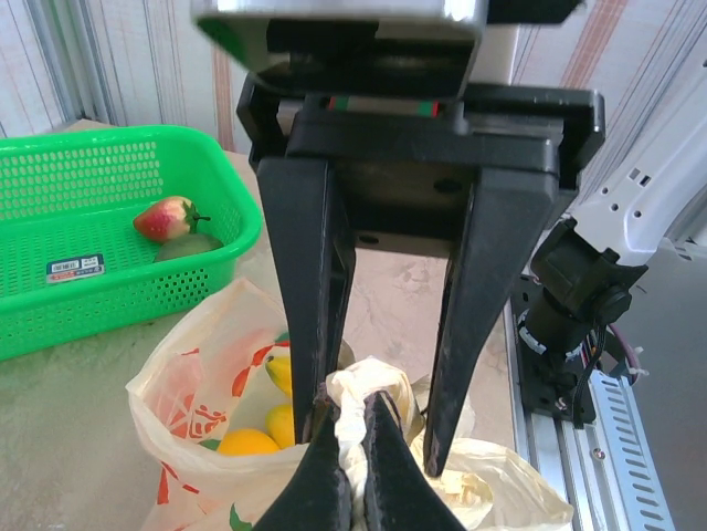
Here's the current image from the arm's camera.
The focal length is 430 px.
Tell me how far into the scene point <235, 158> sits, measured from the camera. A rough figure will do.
70 cm
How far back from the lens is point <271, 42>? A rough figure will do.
7 cm
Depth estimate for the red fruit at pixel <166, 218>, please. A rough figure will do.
48 cm
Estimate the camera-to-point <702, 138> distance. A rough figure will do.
30 cm
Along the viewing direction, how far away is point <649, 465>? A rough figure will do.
39 cm
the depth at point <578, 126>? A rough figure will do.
11 cm
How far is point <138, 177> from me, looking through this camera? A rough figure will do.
55 cm
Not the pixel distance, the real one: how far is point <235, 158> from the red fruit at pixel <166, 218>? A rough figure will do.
24 cm
